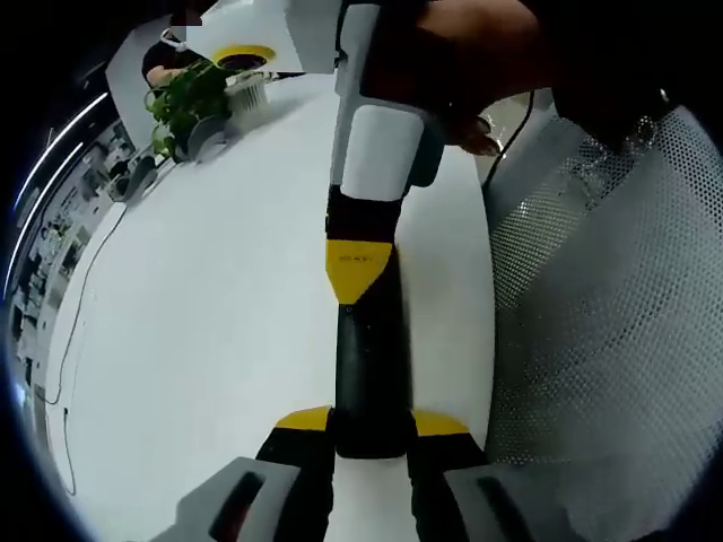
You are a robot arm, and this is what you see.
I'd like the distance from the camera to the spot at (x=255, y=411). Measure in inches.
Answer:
5.0 inches
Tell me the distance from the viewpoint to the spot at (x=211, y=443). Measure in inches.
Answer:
4.5 inches
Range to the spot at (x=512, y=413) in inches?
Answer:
4.2 inches
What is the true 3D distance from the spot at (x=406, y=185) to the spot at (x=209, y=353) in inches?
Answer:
7.0 inches
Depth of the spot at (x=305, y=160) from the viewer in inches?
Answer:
10.5 inches
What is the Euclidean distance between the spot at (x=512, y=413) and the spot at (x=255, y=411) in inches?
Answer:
6.2 inches
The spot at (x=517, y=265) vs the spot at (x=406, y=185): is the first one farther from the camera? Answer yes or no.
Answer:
yes
